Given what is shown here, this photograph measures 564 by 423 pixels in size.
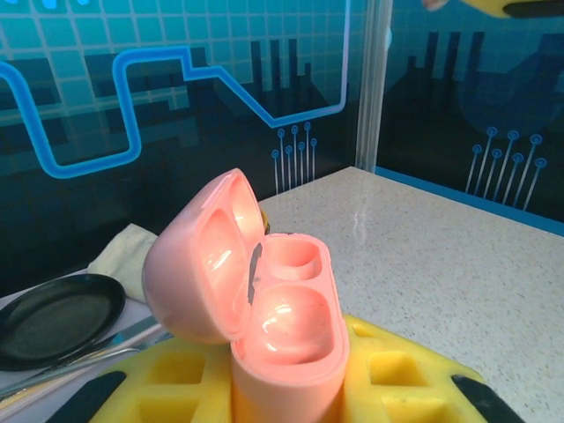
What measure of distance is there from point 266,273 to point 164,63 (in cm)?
51.0

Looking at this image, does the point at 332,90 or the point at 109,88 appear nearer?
the point at 109,88

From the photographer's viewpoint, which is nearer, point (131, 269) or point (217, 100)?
point (131, 269)

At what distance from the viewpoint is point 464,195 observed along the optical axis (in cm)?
72.3

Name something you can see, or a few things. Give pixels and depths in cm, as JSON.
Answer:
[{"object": "lid", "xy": [198, 261], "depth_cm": 5.0}, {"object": "open pink charging case", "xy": [295, 329], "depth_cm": 6.6}]

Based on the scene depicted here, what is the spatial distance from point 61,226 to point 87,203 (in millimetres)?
47

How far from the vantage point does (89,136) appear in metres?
0.47

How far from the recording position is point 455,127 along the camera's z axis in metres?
0.70

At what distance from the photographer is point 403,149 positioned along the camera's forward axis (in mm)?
809

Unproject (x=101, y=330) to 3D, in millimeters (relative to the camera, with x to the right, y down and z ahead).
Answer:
(-204, 135, 385)

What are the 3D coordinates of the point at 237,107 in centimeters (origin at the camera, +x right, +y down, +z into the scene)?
(-7.9, -18.4, 60.7)

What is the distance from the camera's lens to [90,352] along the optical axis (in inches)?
14.37

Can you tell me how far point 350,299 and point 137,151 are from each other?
0.38m

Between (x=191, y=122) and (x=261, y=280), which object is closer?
(x=261, y=280)

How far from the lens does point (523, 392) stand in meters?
0.32

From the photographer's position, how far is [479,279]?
1.532ft

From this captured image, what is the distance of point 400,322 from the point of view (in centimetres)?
40.6

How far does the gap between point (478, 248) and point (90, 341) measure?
1.803 ft
